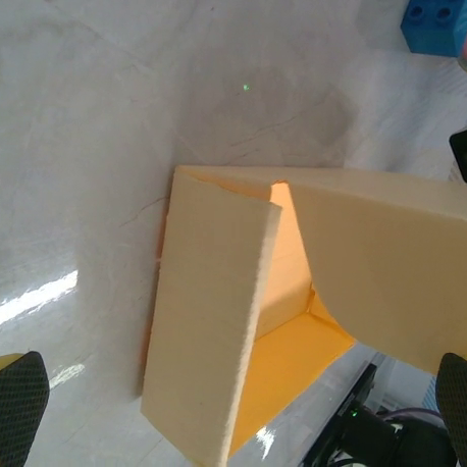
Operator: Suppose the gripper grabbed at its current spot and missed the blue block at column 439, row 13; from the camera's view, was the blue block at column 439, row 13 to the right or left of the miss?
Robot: right
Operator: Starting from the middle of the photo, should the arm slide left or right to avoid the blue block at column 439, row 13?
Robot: left
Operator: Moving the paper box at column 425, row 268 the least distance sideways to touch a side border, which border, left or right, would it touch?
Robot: right
